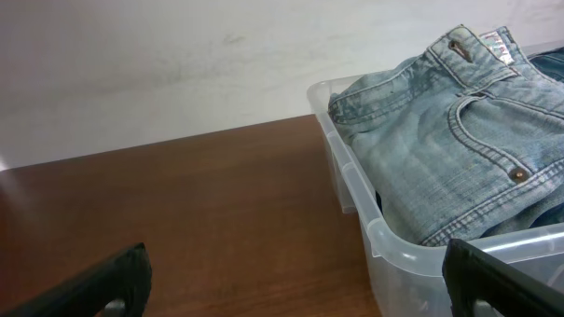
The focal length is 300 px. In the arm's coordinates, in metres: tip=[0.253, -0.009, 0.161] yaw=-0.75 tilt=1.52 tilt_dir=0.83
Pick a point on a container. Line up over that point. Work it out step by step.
Container: pixel (550, 251)
Spot straight below the gripper: below the picture
Offset right in the picture ≈ 0.108 m
Offset up in the picture ≈ 0.028 m
Picture right, in the arm's axes = (cos(yaw), sin(yaw)) = (cos(-0.75), sin(-0.75)) = (0.732, -0.682)
Picture up, in the arm's axes = (-sin(yaw), cos(yaw)) = (0.682, 0.732)
Move = offset right × picture right + offset up × picture up = 0.108 × (0.732, -0.682) + 0.028 × (0.682, 0.732) = (0.098, -0.053) m
Goal = tip + move = (0.253, -0.009) + (0.098, -0.053) = (0.351, -0.062) m
Length of the move = √(0.098² + (-0.053)²) = 0.111 m
Lined up before the move (within 0.02 m)? 0.111 ≥ 0.02, so no
